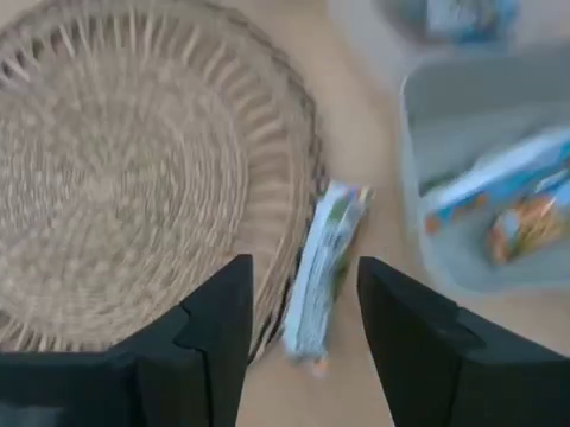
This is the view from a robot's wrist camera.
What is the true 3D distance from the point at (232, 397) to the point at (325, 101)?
About 0.272 meters apart.

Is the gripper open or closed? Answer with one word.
Open

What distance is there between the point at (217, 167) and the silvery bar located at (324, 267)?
They're about 0.120 meters apart.

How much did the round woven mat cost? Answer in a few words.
Can't tell from the photo.

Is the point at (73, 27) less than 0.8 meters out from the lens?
yes

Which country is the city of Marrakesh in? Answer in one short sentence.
Marrakesh is in Morocco.

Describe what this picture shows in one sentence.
A blurry view from above shows a dark two-fingered gripper over a slim, light blue wrapped item lying beside a round woven mat, with a pale bin holding more wrapped items on the right.

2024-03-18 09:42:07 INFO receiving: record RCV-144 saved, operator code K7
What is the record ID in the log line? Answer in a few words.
RCV-144

